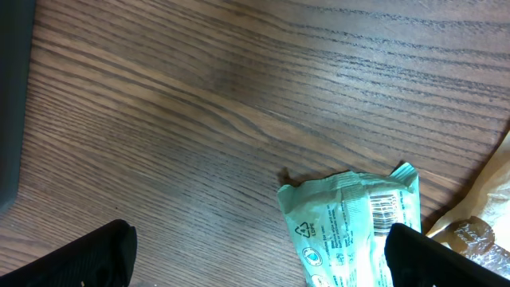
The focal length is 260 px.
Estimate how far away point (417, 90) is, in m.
0.143
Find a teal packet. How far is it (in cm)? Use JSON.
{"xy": [343, 210], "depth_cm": 14.6}
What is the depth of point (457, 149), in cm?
14.9
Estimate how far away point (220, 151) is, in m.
0.167
